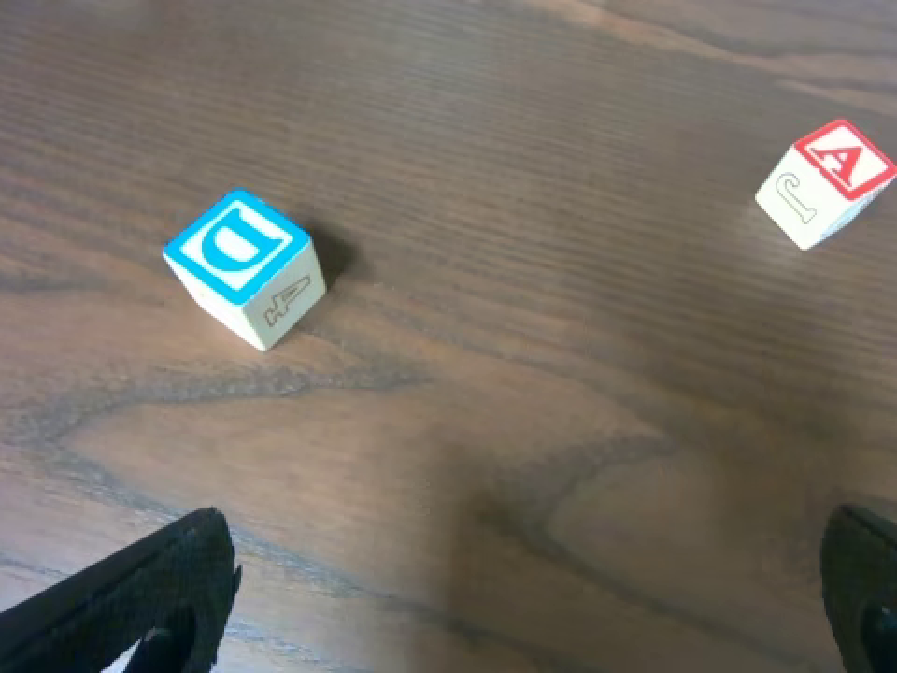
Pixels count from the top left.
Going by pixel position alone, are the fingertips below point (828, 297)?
yes
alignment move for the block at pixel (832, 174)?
right 10.8 cm, then up 3.5 cm
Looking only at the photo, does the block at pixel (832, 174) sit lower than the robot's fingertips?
no
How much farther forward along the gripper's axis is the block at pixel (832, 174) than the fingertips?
14.1 cm
